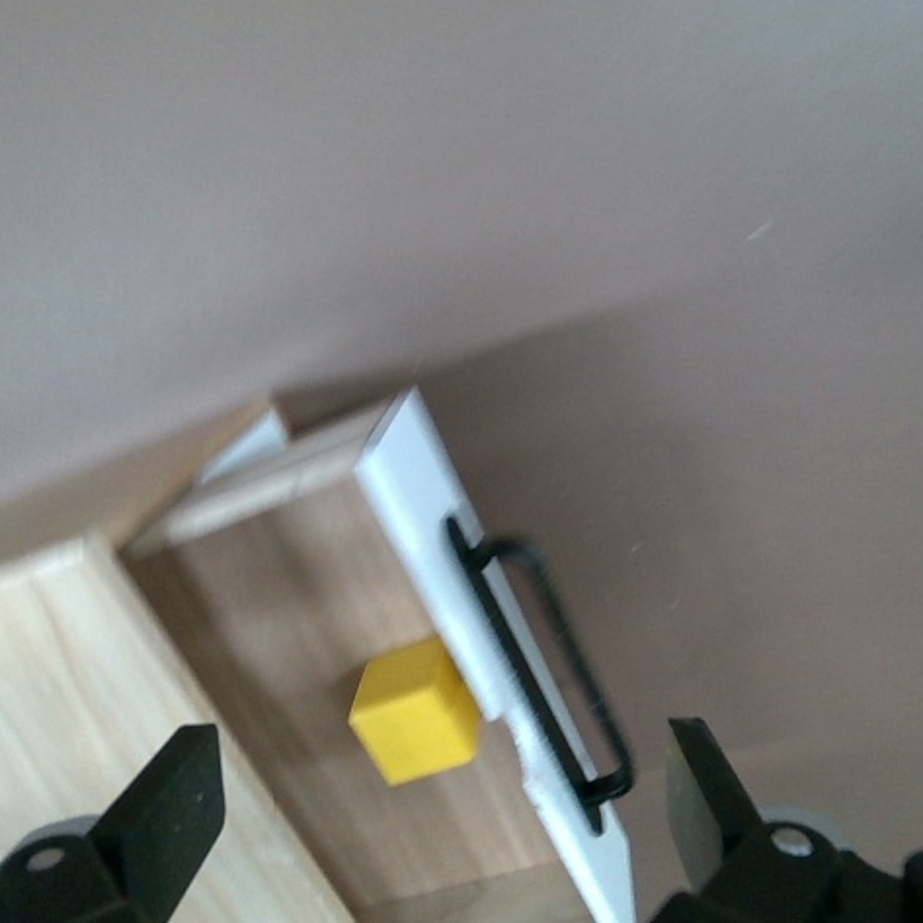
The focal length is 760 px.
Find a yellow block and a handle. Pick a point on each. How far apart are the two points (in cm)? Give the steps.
Yellow block: pixel (414, 719), depth ≈ 37.8 cm
Handle: pixel (521, 553), depth ≈ 36.7 cm
Offset in the image plane ≈ 10.0 cm
Depth offset = 37.8 - 36.7 = 1.1 cm
Distance = sqrt(offset in the image plane^2 + depth offset^2) = sqrt(10.0^2 + 1.1^2) = 10.1 cm
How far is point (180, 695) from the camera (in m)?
0.31
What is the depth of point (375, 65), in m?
0.43
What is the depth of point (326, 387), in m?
0.51
